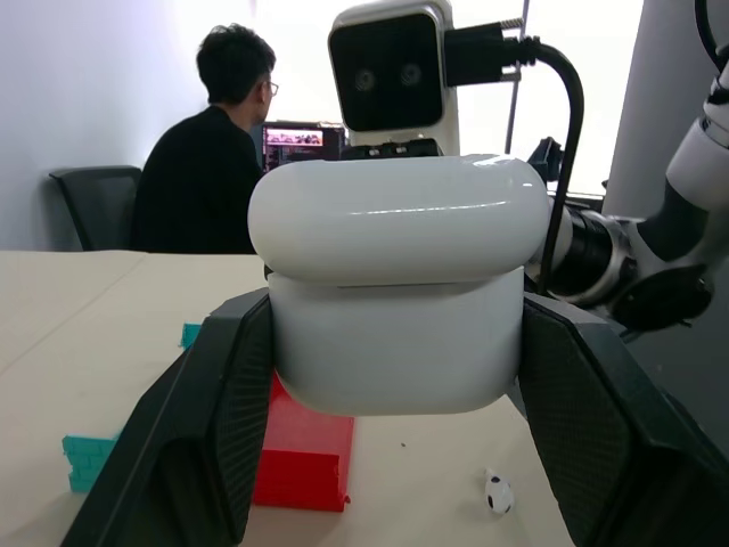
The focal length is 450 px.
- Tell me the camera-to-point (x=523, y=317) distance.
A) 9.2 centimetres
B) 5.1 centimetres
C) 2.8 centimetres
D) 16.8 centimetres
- A
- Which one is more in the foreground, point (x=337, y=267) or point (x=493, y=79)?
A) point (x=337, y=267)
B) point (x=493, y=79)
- A
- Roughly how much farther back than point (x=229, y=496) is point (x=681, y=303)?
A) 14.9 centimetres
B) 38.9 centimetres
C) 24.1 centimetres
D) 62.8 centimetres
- C
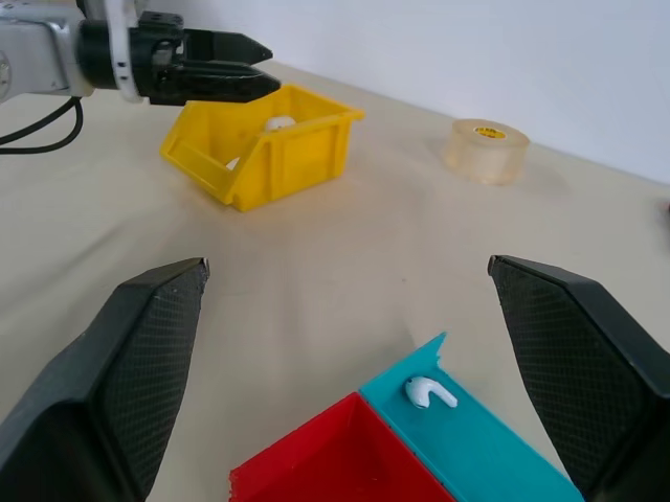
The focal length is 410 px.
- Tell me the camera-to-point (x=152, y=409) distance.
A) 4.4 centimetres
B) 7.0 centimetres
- B
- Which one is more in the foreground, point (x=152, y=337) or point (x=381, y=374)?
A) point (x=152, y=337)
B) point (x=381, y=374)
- A
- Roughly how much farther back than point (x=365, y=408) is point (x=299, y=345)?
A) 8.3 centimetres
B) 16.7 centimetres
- A
